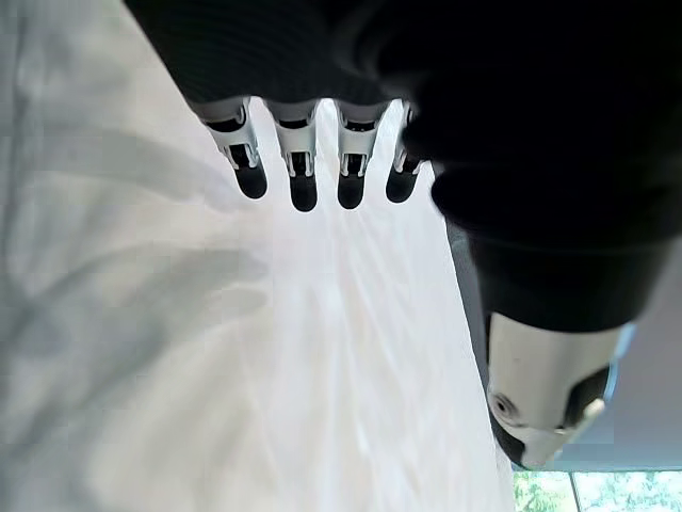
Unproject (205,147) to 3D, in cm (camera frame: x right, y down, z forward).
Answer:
(-8.0, -7.1, 18.7)

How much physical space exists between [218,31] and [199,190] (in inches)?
5.12

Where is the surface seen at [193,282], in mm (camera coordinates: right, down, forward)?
(-76, 3, 163)

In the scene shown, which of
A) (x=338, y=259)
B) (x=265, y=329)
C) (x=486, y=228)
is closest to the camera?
(x=486, y=228)

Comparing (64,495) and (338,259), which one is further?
(338,259)

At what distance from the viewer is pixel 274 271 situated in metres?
0.21

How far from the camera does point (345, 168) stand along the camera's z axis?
152 mm

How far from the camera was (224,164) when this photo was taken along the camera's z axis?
197 millimetres

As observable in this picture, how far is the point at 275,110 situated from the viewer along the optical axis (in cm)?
11.8

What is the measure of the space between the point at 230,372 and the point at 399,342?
24.6 cm

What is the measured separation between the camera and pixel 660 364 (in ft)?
3.60

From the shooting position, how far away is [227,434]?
0.16 m

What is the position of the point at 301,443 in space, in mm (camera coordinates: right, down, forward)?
(-29, 103, 206)

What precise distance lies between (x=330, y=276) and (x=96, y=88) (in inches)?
7.17

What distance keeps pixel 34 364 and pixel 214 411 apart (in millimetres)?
72

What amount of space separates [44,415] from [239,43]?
0.13 metres

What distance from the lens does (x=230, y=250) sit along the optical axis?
0.19m

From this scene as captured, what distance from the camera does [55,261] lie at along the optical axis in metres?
0.12

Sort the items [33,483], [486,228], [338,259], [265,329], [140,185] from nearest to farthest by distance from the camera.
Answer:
[486,228] < [33,483] < [140,185] < [265,329] < [338,259]

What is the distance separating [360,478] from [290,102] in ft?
0.86

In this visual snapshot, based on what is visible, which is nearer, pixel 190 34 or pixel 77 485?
pixel 190 34

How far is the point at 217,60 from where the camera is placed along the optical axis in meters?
0.07
